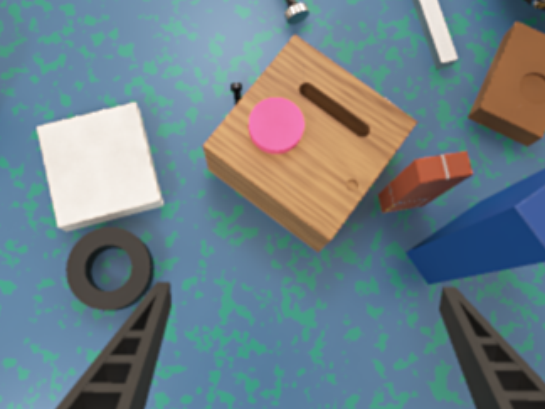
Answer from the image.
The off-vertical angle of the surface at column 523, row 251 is 0 degrees.
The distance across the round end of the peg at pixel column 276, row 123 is 4 cm.
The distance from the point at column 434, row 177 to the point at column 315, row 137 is 8 cm.
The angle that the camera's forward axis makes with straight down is 12 degrees.
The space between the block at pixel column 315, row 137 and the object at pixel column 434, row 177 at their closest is 1 cm.
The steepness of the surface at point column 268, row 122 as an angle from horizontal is 0 degrees.
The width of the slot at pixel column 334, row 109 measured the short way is 1 cm.
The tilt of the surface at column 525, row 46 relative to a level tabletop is 0 degrees.
